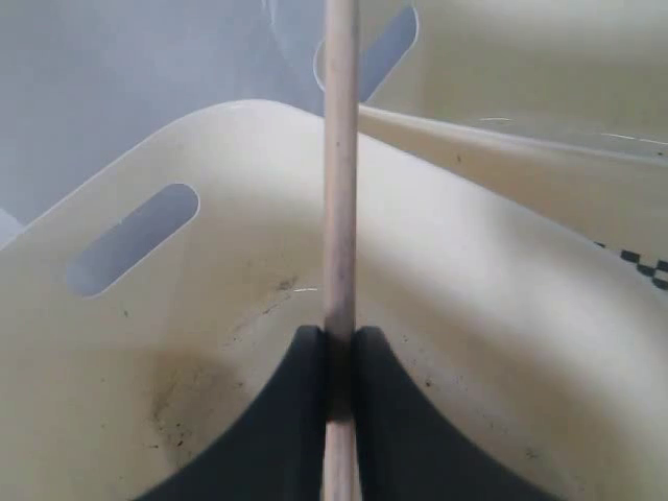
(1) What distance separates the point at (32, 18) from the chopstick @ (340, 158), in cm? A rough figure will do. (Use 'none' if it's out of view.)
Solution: 28 cm.
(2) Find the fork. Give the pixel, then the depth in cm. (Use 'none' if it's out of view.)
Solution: none
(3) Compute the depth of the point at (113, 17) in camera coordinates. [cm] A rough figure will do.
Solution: 33 cm.
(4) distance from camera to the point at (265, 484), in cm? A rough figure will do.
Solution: 6 cm.
